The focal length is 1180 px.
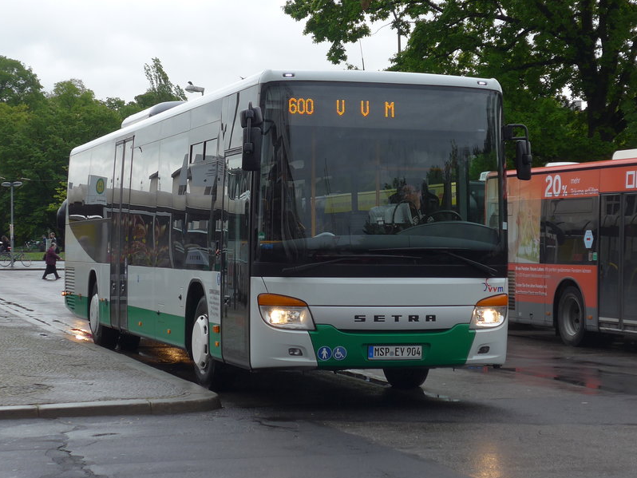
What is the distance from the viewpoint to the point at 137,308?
15.5 metres

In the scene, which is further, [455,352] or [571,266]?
[571,266]

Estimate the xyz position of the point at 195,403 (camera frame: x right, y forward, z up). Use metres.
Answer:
(-1.14, 11.01, -1.52)

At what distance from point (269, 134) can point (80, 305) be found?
9.52 metres

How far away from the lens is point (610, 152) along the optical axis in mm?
27653

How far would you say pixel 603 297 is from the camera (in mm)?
18906

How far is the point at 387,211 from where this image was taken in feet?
35.2

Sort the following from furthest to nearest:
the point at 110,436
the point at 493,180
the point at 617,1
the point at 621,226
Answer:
the point at 617,1 → the point at 621,226 → the point at 493,180 → the point at 110,436

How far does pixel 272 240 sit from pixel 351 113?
139 centimetres

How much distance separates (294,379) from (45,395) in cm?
360

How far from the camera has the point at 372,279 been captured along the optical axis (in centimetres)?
1067

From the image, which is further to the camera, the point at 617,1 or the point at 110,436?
the point at 617,1

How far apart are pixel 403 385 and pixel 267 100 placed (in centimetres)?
388

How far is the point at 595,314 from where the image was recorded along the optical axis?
62.6 ft

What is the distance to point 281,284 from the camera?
34.9ft

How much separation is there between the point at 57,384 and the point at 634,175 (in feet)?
33.0

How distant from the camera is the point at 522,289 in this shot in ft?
70.1

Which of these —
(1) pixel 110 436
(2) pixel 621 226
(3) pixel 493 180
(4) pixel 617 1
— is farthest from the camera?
(4) pixel 617 1

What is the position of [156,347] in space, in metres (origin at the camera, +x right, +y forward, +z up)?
(-2.60, 19.09, -1.75)

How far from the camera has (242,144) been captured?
11225 mm

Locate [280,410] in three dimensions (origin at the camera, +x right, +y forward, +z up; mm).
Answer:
(-356, 11149, -1610)

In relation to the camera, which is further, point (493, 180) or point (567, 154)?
point (567, 154)

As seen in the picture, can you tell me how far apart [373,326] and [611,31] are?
18446 millimetres
